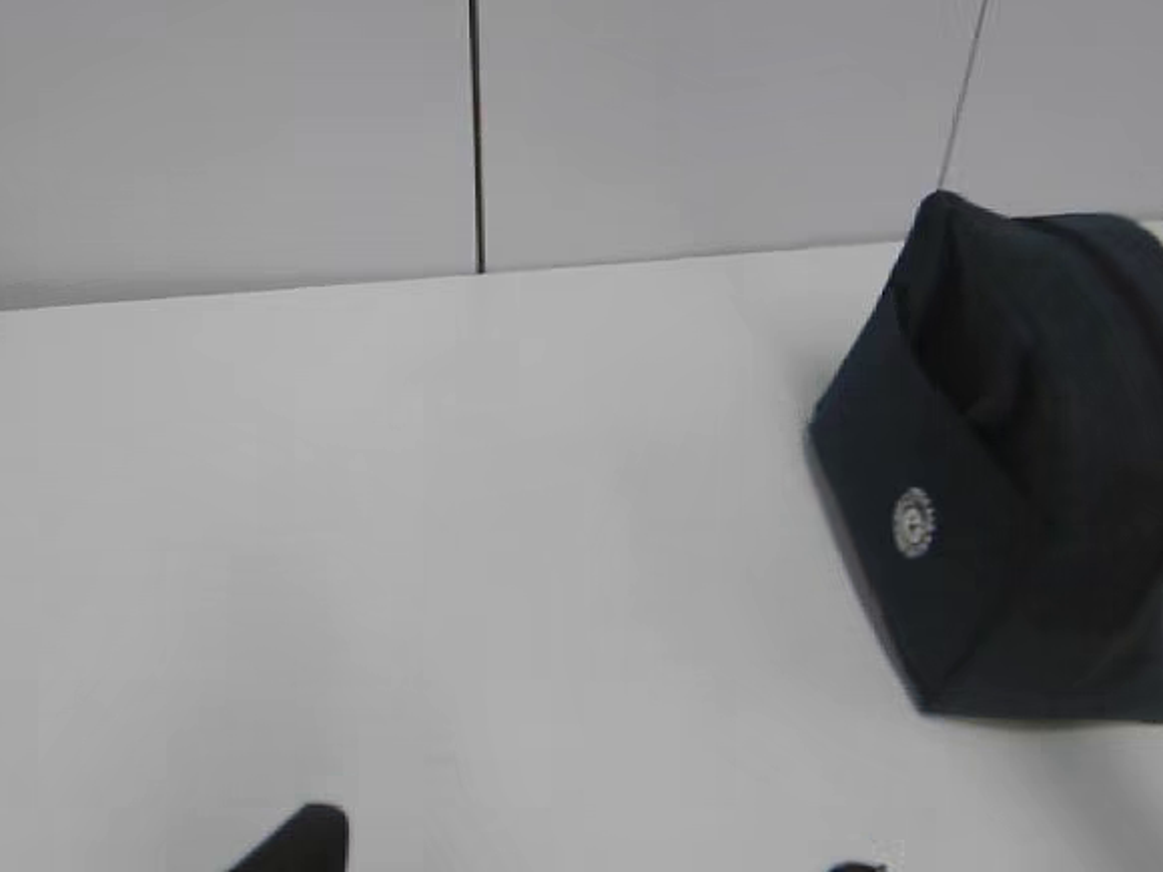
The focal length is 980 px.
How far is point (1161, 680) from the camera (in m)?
0.447
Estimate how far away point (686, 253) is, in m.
0.815
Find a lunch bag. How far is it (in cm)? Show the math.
Position in the image: (1011, 472)
Edge pixels: (999, 215), (999, 720)
Size in the image = 720 - 215 = 505 px
Physical size: about 23.9 cm
Depth = focal length * physical size / size in the image = 980 * 23.9 / 505 = 46.4 cm
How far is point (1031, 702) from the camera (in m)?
0.449
